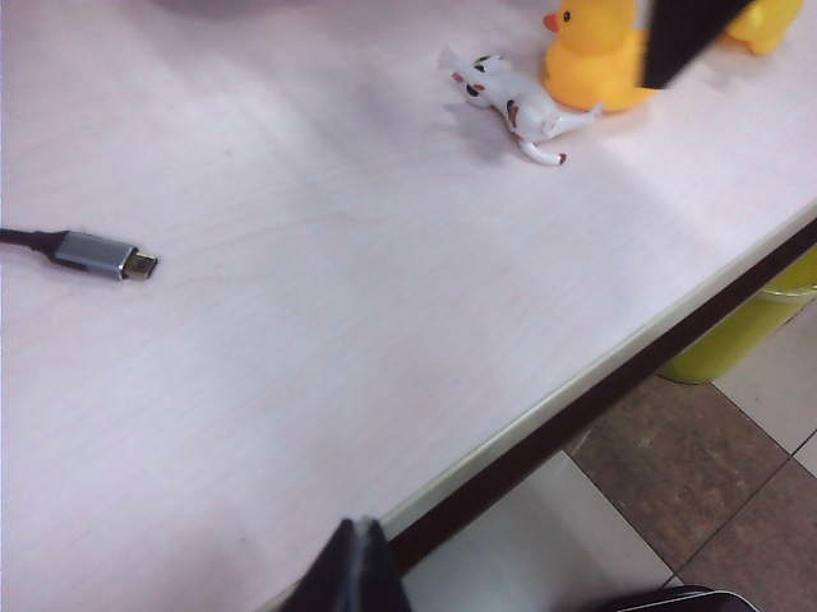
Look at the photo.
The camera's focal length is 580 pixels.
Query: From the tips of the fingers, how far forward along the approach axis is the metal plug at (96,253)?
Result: about 9.5 centimetres
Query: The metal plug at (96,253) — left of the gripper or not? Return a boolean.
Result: true
